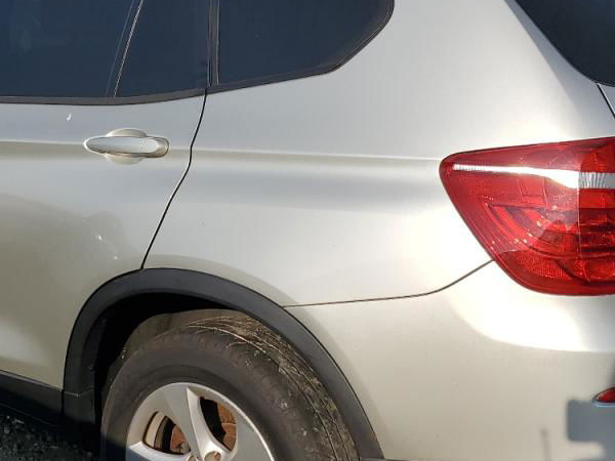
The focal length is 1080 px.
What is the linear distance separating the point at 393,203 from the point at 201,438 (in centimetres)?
83

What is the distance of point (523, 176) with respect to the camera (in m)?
2.22

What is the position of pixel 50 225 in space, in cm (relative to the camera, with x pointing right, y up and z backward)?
(-70, 1, -289)

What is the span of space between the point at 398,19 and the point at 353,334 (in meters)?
0.72

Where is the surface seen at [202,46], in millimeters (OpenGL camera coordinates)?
(-272, 473, -2789)

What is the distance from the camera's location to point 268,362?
8.27 feet

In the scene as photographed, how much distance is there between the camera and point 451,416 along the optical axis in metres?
2.28

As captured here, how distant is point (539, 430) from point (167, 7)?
4.85 ft

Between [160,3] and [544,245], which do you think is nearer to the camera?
[544,245]

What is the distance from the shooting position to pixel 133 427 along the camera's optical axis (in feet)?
9.29

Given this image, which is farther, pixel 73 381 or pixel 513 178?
pixel 73 381

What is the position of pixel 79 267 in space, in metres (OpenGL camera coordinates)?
(-0.61, -0.10, -2.84)

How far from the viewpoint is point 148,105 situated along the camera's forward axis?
281cm

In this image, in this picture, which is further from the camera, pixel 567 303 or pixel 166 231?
pixel 166 231

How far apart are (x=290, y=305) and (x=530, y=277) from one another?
538 mm

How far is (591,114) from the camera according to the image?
7.32 ft

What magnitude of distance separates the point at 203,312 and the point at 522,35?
41.3 inches

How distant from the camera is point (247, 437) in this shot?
2591 mm

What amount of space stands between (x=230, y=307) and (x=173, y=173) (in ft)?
1.23

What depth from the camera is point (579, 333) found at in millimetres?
2174

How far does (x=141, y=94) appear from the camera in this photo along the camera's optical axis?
2.85 m
